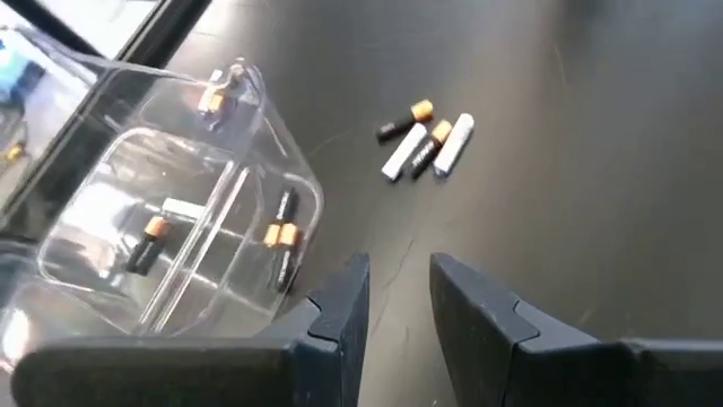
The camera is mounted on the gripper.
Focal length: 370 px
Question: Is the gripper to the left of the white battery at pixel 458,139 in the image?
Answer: yes

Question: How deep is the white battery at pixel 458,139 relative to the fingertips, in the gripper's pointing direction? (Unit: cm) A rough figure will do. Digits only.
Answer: 15

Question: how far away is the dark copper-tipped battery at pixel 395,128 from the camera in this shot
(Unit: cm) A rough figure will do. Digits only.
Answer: 26

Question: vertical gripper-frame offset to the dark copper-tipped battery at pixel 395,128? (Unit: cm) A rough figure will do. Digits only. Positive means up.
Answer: 2

